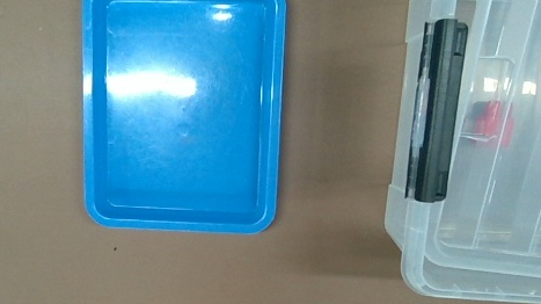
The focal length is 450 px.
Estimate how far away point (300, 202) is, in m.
0.64
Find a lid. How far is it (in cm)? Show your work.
Position in the image: (182, 52)
Endpoints: (84, 102), (279, 106)
Size in pixels = √((279 - 84)² + (106 - 102)²) = 195 px
Actual size ≈ 26.2 cm
Depth = focal length · actual size / size in pixels = 450 · 26.2 / 195 = 60.5 cm
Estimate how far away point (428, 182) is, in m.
0.45
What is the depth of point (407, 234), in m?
0.47
